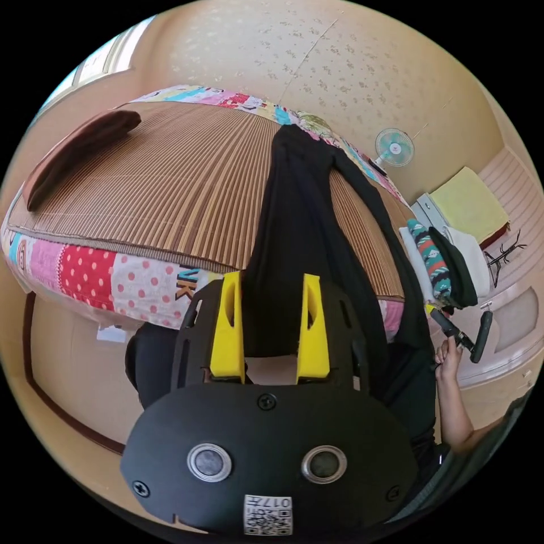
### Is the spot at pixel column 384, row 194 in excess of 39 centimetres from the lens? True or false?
True.

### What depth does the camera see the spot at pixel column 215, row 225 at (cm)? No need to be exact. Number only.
27

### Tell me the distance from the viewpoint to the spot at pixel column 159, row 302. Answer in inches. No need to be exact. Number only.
8

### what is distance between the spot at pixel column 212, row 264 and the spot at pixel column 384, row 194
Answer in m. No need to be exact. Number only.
1.34

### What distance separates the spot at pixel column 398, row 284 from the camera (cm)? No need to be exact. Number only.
46

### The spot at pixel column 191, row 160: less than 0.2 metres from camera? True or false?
False.

